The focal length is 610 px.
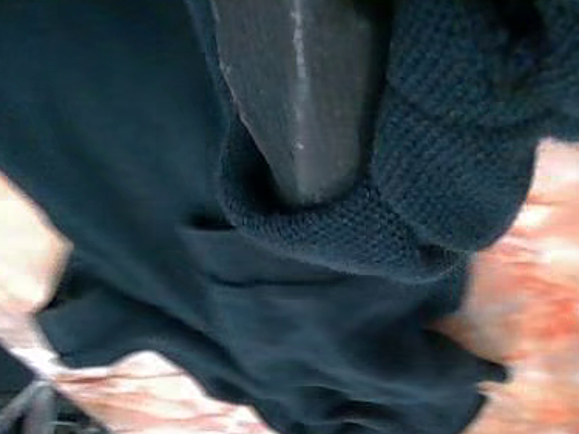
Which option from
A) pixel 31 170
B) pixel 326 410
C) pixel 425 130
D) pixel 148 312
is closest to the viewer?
pixel 425 130

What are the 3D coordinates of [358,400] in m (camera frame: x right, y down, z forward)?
(0.050, 0.132, 0.429)

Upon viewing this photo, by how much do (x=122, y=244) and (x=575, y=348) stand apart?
1.066ft

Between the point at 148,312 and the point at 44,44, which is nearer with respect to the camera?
the point at 44,44

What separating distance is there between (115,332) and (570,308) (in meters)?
0.273

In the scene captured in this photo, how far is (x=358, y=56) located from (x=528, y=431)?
707 millimetres

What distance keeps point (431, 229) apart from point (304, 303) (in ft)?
0.732

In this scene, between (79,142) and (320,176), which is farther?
(79,142)

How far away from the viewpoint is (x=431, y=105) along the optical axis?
62mm

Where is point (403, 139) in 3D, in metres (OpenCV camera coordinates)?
(0.012, -0.008, 0.065)

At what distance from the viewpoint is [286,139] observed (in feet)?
0.221

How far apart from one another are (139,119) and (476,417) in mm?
391

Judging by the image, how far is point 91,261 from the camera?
1.040 ft

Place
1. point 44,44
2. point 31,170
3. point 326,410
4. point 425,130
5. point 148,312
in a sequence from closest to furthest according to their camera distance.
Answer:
point 425,130
point 44,44
point 31,170
point 148,312
point 326,410

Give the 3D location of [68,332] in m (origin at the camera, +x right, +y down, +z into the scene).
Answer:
(-0.125, 0.067, 0.363)

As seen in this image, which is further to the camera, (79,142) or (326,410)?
(326,410)

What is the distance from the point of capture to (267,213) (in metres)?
0.079

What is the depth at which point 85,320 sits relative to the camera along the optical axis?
0.356 meters

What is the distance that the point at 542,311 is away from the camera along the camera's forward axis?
36.7cm

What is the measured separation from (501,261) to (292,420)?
0.259m

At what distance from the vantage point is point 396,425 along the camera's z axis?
47.1cm

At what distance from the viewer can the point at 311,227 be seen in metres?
0.075

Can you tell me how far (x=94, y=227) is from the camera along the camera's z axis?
28.4cm
